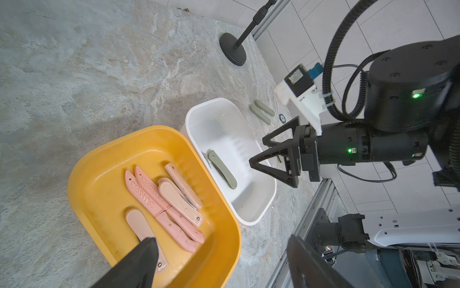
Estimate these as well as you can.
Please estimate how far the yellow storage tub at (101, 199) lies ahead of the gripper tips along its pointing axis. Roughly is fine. 0.11 metres
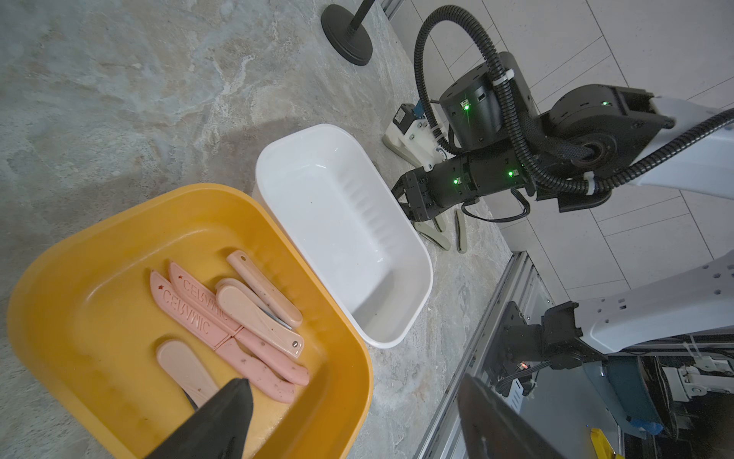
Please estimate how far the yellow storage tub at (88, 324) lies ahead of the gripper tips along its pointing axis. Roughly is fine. 0.08 metres
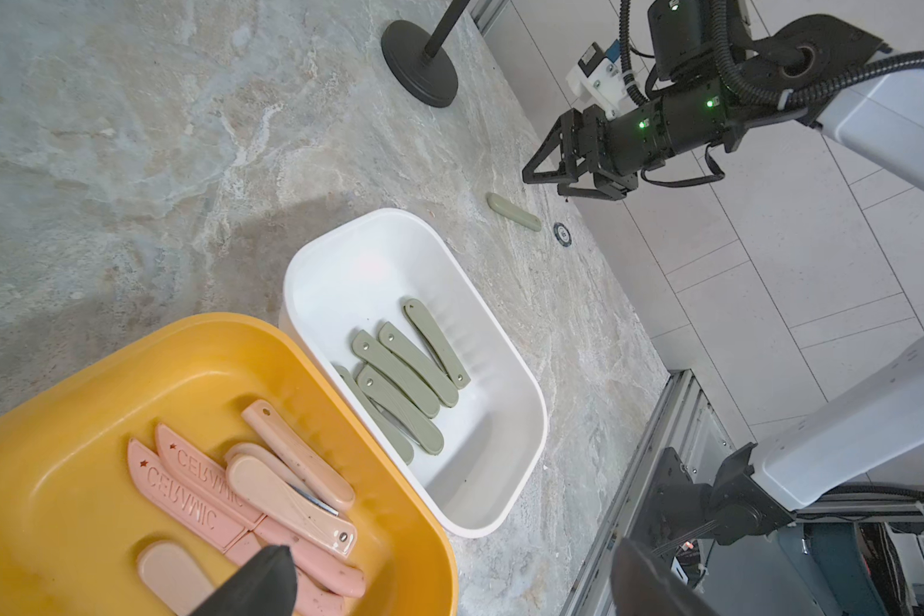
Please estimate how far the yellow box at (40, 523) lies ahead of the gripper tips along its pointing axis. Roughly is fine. 0.07 metres
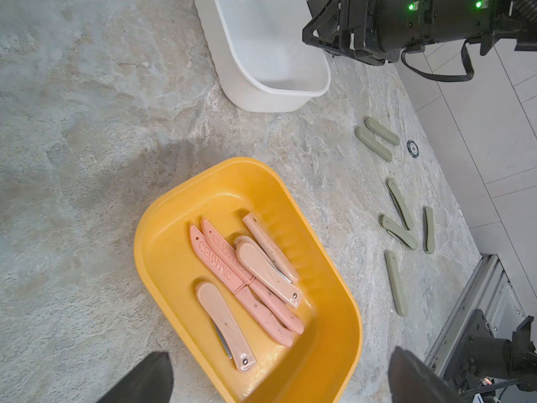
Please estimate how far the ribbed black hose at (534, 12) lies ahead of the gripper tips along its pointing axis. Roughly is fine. 0.18 metres
